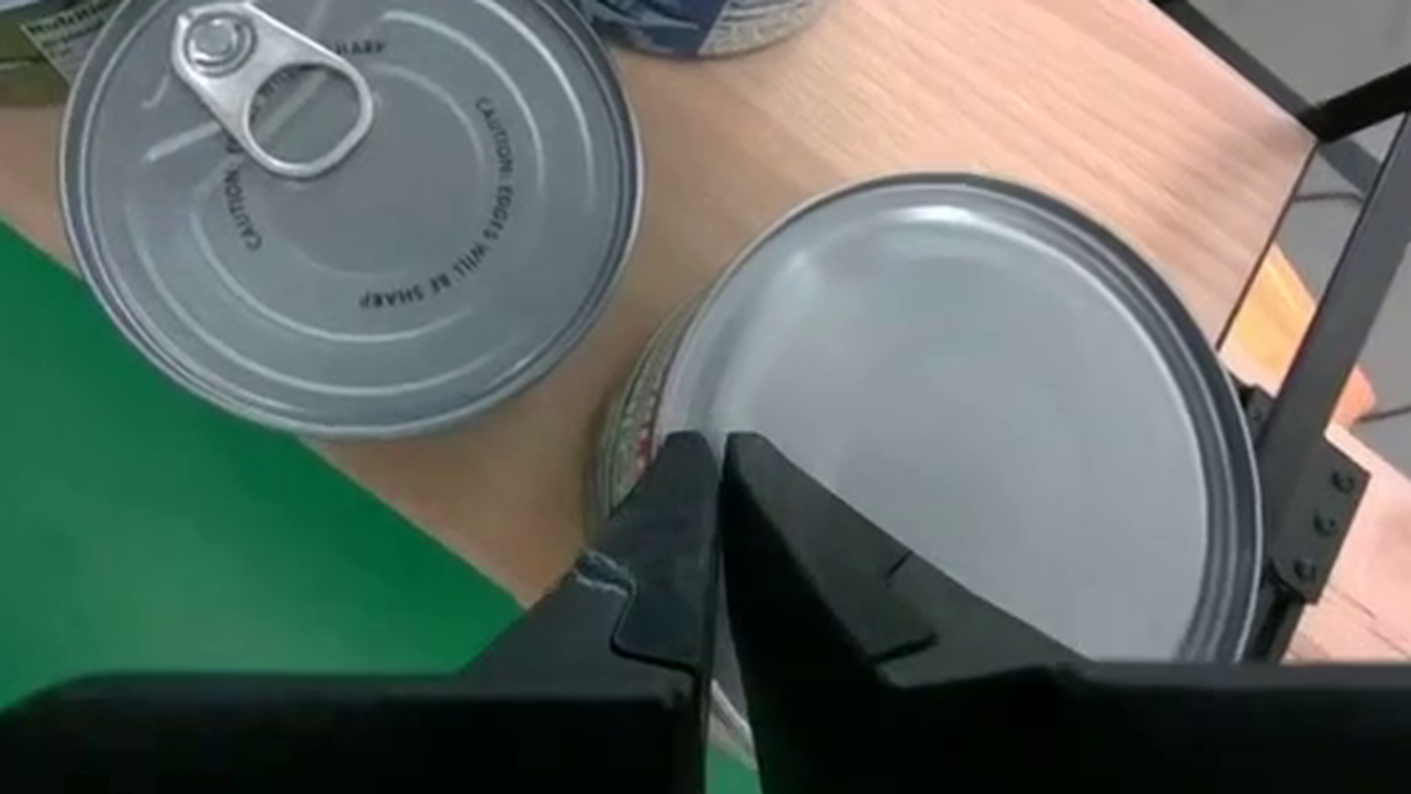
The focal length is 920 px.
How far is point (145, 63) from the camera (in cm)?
13.6
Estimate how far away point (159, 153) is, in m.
0.134
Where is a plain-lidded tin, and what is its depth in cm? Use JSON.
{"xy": [359, 288], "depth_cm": 13.5}
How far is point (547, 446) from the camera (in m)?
0.169
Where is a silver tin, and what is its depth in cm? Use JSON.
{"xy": [942, 336], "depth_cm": 12.6}
